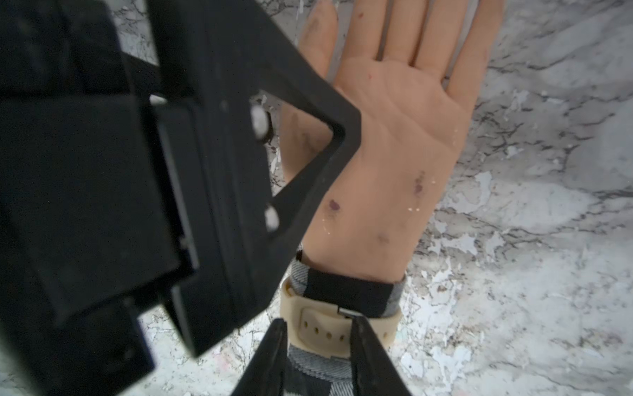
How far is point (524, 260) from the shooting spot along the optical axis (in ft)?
0.455

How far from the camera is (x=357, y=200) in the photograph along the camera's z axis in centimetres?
10.2

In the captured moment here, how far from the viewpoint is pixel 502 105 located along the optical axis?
13.0cm

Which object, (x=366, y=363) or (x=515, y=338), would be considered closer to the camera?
(x=366, y=363)

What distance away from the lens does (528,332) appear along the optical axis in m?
0.143

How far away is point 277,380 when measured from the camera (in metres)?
0.081

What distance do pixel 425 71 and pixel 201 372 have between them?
0.239m

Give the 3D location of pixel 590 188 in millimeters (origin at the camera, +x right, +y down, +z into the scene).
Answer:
(147, -5, 130)

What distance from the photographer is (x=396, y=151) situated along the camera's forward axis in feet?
0.334

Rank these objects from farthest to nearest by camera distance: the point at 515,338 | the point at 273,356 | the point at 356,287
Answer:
the point at 515,338
the point at 356,287
the point at 273,356

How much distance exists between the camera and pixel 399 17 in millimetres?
111

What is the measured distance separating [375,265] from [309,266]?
0.030 metres

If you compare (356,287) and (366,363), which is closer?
(366,363)

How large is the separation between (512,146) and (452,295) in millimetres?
87

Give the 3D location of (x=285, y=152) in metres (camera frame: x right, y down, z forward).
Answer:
(-0.014, -0.019, 0.104)

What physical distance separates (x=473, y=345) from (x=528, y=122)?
0.415ft

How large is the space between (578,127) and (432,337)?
13.6 centimetres

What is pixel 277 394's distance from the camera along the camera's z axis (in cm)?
8.2

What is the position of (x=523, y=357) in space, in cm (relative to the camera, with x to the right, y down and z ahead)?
(12.6, 9.0, 14.5)

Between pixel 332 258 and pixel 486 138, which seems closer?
pixel 332 258

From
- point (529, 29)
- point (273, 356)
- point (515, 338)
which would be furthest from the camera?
point (515, 338)

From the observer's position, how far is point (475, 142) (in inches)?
5.29

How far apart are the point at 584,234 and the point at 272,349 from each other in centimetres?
17.3
